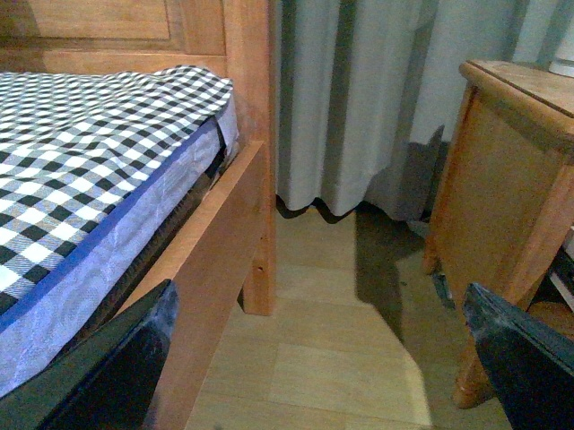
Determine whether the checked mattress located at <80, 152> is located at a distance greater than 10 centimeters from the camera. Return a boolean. true
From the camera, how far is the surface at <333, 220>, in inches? The camera is 44.1 inches from the surface at <333, 220>.
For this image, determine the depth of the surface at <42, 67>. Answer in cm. 55.7 centimeters from the camera.
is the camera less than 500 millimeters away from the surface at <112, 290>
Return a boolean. true
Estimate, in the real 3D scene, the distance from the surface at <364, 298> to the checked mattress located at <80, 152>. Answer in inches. Roughly 27.2 inches.
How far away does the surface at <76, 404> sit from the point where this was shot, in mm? 62 millimeters or so.
